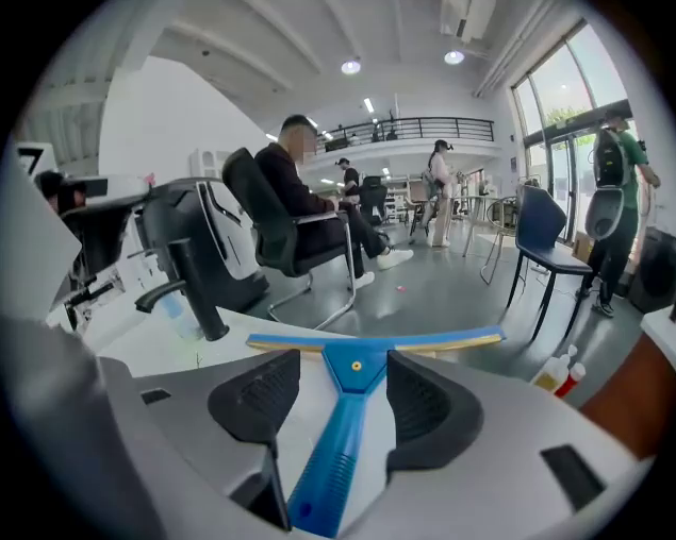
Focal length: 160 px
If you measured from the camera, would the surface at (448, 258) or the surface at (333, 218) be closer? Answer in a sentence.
The surface at (333, 218) is nearer.
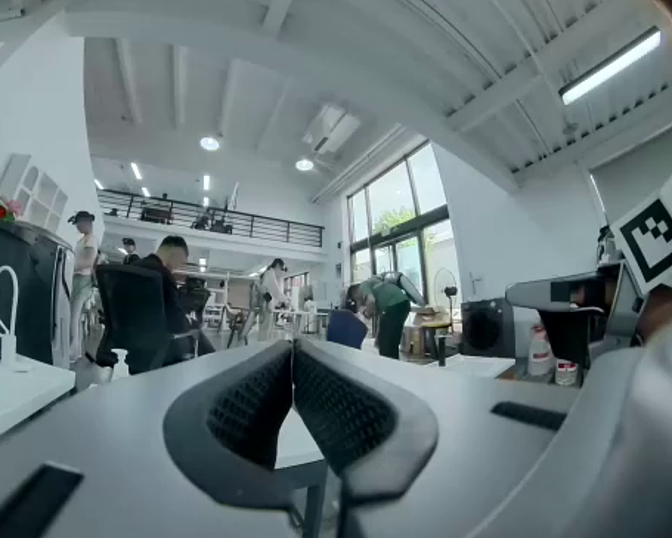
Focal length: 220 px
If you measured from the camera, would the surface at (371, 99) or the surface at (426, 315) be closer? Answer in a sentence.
The surface at (371, 99) is nearer.
